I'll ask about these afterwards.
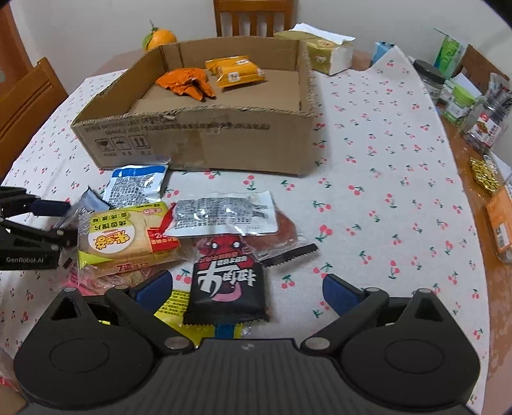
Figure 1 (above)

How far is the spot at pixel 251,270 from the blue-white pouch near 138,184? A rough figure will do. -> Around 151 mm.
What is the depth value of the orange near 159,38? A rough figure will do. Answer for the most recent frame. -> Around 387 mm.
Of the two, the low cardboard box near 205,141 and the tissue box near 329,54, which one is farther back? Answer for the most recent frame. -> The tissue box.
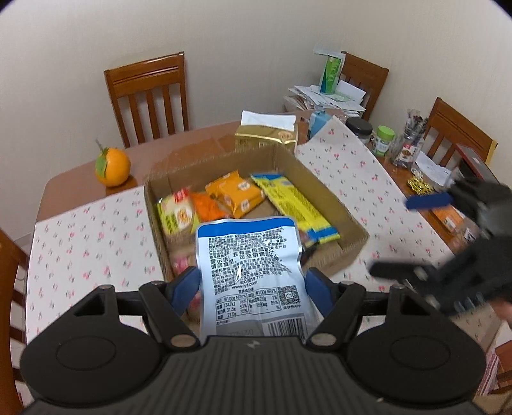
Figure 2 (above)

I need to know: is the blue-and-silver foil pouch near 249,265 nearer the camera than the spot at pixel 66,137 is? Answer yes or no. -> Yes.
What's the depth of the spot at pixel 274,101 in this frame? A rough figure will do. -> Around 1349 mm.
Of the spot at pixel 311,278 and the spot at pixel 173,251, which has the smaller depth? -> The spot at pixel 311,278.
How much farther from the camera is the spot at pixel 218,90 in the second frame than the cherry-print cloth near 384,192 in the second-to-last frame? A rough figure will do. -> 932 mm.
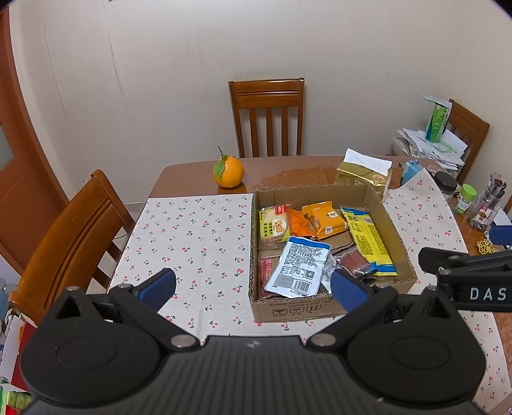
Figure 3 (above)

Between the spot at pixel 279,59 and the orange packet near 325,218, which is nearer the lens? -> The orange packet near 325,218.
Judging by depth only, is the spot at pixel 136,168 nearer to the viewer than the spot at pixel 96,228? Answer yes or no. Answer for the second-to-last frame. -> No.
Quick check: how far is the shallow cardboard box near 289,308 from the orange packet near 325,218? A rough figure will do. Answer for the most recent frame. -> Around 202 mm.
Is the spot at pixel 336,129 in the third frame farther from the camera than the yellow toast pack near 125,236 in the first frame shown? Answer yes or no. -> Yes.
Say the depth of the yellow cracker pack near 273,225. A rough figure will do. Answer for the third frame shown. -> Around 434 mm.
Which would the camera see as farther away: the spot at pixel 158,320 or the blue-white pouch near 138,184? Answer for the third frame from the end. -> The blue-white pouch near 138,184.
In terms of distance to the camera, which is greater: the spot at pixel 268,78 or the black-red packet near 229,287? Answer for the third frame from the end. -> The spot at pixel 268,78.
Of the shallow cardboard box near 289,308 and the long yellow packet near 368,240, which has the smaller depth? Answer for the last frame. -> The shallow cardboard box.
